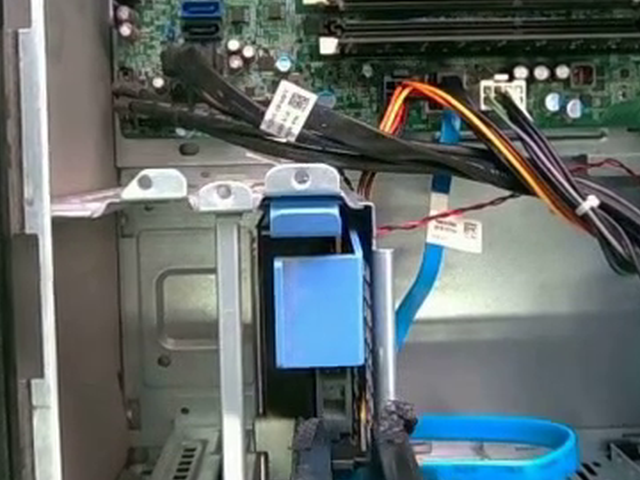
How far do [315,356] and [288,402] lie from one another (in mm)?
15

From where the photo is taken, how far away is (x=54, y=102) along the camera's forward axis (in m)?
0.219

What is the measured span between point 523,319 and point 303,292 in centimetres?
19.4

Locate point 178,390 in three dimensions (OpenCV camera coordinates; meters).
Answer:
(-0.064, 0.067, 0.324)

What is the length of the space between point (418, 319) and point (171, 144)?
5.39 inches

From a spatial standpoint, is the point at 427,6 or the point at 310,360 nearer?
the point at 310,360

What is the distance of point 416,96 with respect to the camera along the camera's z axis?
27.3 cm

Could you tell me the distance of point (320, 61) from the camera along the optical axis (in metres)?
0.294

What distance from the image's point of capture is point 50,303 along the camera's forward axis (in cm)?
15.5

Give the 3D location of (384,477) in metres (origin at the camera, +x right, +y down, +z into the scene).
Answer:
(0.011, 0.042, 0.130)

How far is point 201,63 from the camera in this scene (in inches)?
9.70

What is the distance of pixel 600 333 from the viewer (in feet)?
1.097

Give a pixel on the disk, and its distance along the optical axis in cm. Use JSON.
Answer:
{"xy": [319, 301], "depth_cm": 16.7}

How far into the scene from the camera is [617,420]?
0.339m

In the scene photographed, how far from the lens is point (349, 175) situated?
0.265 m

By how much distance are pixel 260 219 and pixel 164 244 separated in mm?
159

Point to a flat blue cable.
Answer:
[496, 454]

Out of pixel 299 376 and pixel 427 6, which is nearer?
pixel 299 376

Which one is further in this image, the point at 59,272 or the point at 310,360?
the point at 59,272
